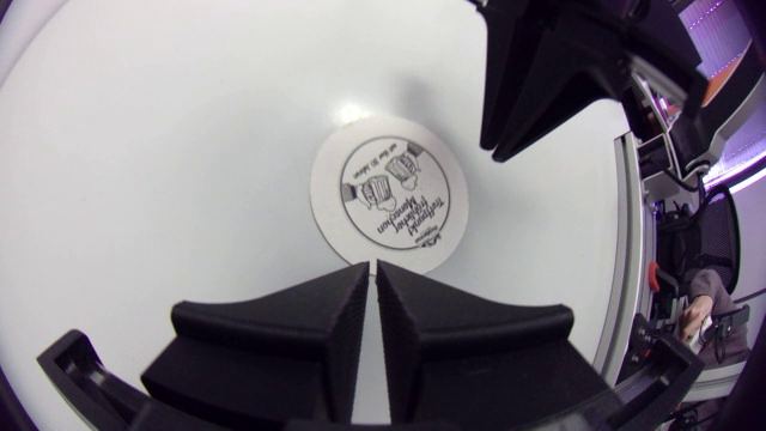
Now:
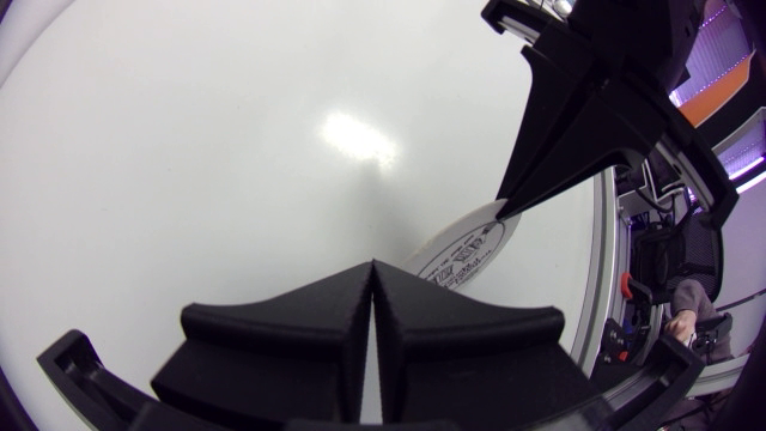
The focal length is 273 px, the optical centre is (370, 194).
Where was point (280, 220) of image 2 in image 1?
[278, 213]
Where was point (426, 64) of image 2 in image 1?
[436, 43]
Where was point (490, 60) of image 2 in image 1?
hidden
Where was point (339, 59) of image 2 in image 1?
[341, 40]
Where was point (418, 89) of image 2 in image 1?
[428, 68]
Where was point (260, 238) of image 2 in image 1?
[255, 234]
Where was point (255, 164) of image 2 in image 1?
[250, 153]
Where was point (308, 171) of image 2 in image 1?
[308, 158]
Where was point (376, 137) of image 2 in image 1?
[384, 119]
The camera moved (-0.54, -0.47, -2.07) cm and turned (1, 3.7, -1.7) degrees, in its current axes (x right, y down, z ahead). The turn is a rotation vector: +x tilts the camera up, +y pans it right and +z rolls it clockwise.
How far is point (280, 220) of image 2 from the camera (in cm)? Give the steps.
Same point in image 1: (278, 213)
Lens distortion: small
Without the rotation = (278, 213) rotated by (-1, -3.7, 1.7) degrees = (257, 215)
Parallax in x = 257 - 280 = -23 px
Pixels from centre = 257 - 370 = -113 px
Depth = (focal length · move right - pixels from centre · move ahead) / parallax = (273 · (-0.54) - (-113) · (-2.07)) / (-23) = (-147.42 - 233.91) / (-23) = -381.33 / (-23) = 16.6 cm
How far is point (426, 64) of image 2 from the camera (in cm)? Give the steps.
Same point in image 1: (436, 43)
Lens distortion: too large to triangulate
Depth ≈ 25.7 cm
